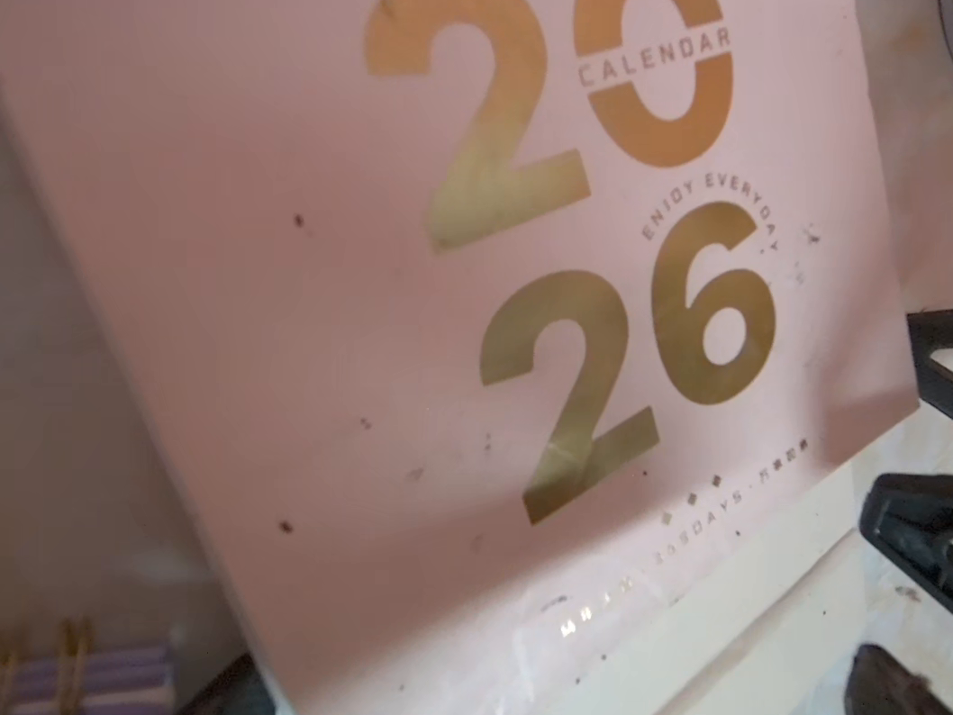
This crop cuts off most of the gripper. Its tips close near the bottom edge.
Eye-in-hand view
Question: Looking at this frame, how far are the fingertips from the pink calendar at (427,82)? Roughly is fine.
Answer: Around 0.09 m to the pink calendar at (427,82).

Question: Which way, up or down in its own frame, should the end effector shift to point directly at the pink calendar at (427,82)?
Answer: It's up.

